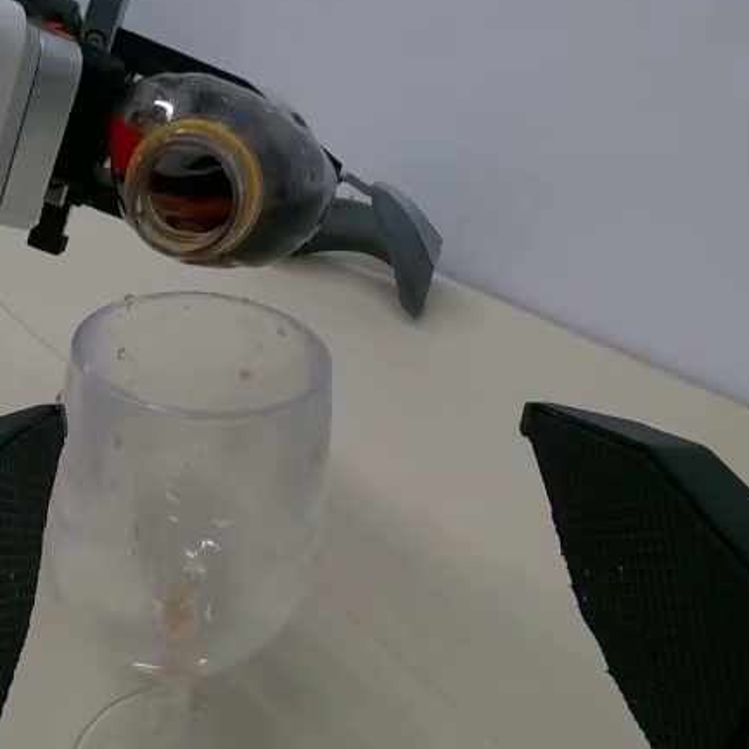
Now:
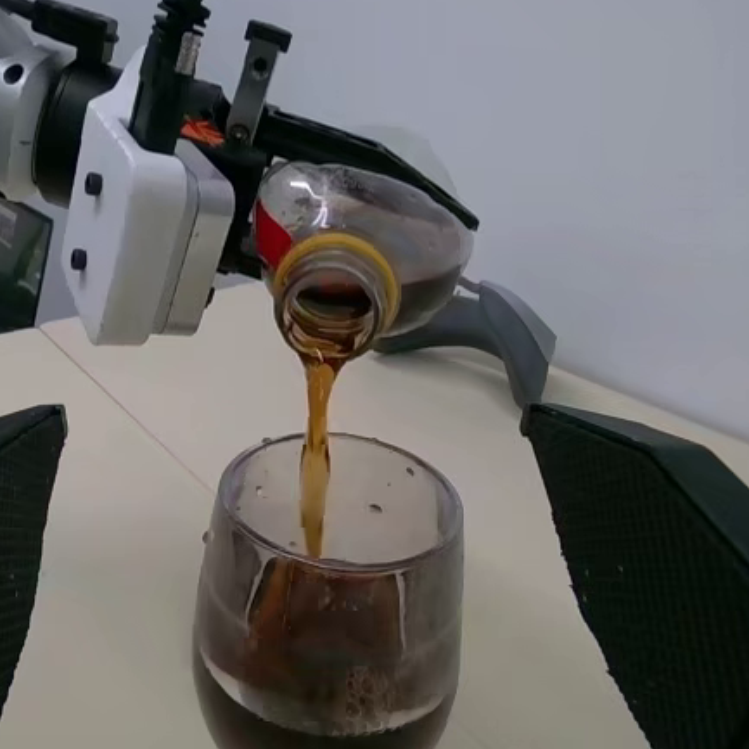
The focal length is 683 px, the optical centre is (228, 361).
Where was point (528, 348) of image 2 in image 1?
[416, 253]
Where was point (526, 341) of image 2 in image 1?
[415, 246]
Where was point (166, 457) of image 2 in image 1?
[50, 356]
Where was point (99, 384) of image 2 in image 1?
out of view
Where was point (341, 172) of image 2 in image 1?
moved
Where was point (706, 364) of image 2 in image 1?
[577, 272]
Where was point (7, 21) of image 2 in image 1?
out of view
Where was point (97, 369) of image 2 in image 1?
out of view
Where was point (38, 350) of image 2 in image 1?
out of view
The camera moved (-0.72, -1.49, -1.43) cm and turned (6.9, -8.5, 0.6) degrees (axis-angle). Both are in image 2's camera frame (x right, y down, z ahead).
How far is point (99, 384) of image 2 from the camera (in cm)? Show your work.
In image 1: out of view, so can't triangulate
Estimated depth ≈ 58.1 cm
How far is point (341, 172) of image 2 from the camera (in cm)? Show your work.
In image 1: it moved, so can't triangulate
Estimated depth ≈ 18.8 cm
